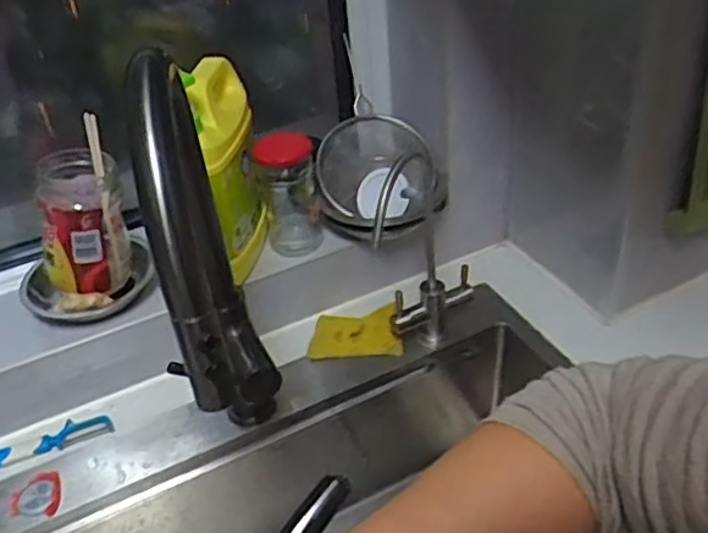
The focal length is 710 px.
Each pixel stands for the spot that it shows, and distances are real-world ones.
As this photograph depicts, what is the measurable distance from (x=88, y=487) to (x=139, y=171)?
43.9 centimetres

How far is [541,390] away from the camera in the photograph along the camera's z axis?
401 mm

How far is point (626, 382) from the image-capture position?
0.38m

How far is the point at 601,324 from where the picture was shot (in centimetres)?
86.5

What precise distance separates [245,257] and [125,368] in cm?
18.6

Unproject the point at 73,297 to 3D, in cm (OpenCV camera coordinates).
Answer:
(-29.8, 3.3, 75.9)

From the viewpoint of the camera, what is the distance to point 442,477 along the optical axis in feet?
1.18

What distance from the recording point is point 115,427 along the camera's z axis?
78.1cm

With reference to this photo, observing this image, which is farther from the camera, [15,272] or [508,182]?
[508,182]

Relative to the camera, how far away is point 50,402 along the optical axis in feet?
2.62

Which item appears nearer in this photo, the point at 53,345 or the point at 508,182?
the point at 53,345

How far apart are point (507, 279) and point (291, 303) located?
291 millimetres

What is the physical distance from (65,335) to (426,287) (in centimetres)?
40.1

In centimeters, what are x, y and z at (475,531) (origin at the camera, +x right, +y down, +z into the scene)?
(5.7, 12.5, 33.7)

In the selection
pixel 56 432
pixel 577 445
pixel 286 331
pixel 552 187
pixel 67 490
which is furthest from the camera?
pixel 552 187

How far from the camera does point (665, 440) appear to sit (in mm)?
337

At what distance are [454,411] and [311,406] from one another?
0.778 feet

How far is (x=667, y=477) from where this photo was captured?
1.096ft

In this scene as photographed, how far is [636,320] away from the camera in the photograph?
0.86 metres

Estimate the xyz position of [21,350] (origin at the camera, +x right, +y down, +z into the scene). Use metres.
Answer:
(-0.353, 0.089, 0.757)

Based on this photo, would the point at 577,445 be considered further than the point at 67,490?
No

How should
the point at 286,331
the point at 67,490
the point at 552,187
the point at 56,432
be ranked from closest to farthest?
the point at 67,490, the point at 56,432, the point at 286,331, the point at 552,187

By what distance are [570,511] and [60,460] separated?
1.871 feet
